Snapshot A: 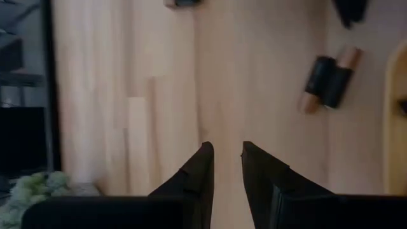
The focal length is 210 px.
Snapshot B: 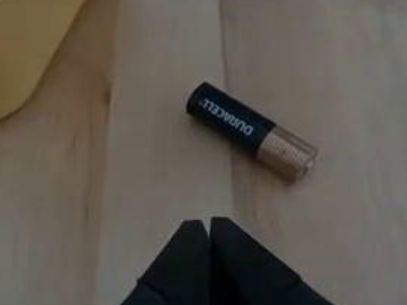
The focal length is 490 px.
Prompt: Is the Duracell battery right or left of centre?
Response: Right.

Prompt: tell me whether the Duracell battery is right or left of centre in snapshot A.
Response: Right.

